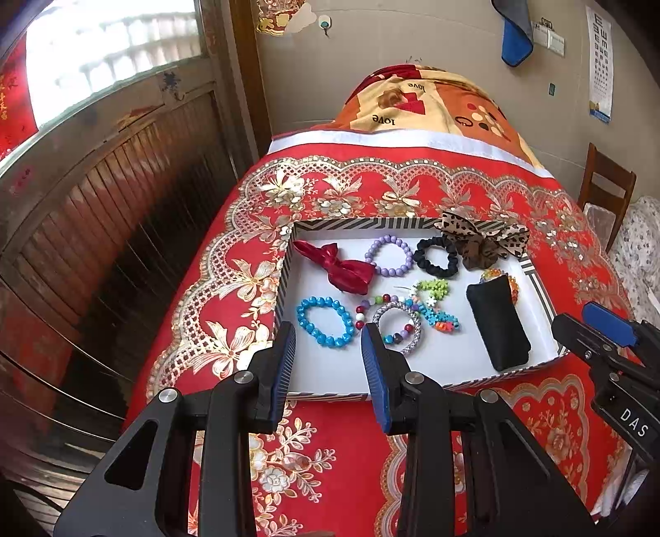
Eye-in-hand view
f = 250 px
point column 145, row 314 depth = 38.0 cm
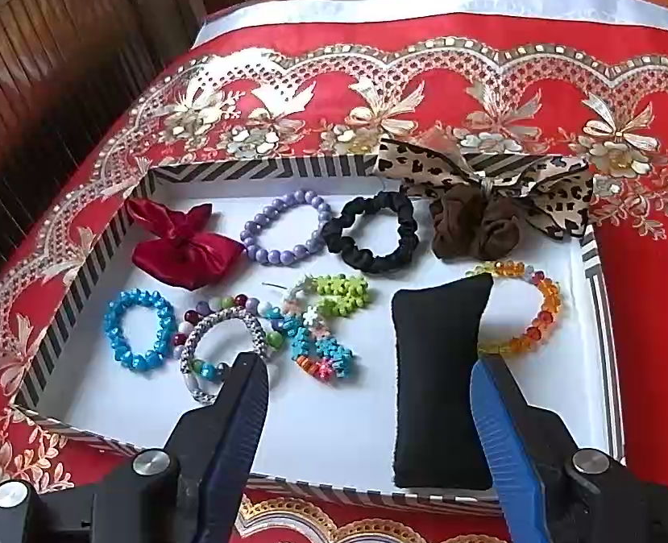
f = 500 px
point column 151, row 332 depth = 31.6 cm
